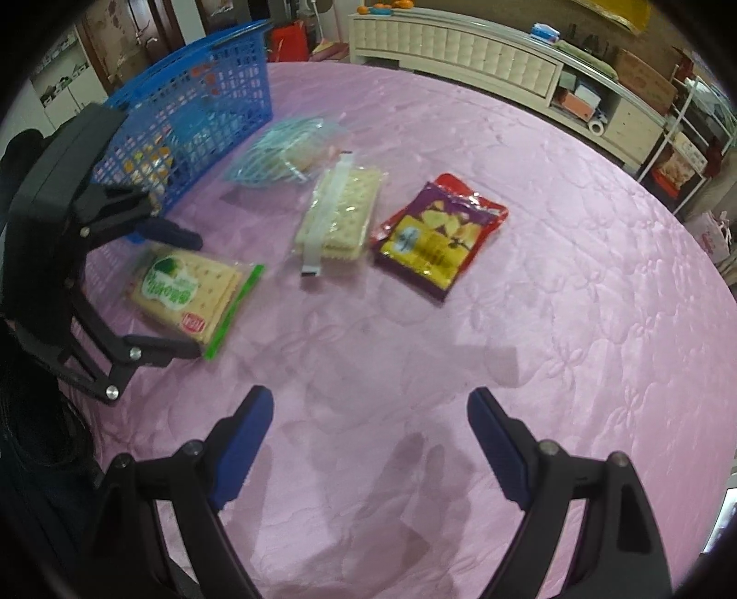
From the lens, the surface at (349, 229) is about 0.170 m away.
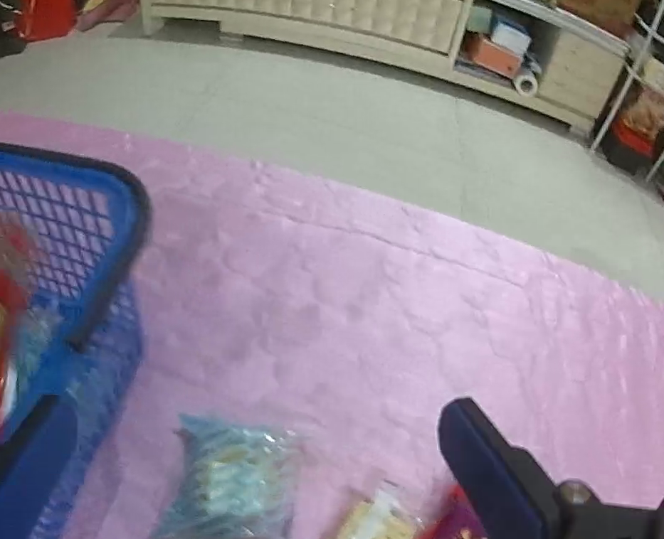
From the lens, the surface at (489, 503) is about 0.084 m away.
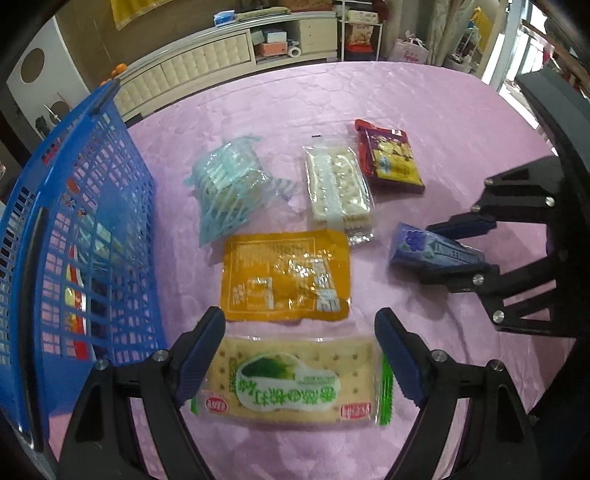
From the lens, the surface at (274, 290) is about 0.160 m away.
